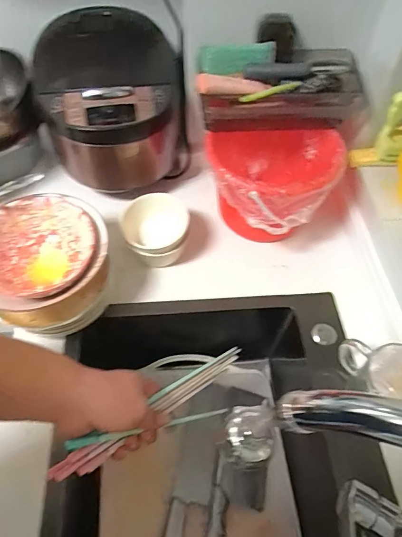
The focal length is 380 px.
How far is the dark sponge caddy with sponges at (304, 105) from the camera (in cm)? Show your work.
Opposite edges: (199, 95), (368, 115)
Real size ≈ 27.1 cm
Apparent size = √((368 - 199)² + (115 - 95)²) = 170 px
Distance from the camera = focal length · real size / apparent size = 380 · 27.1 / 170 = 60.6 cm
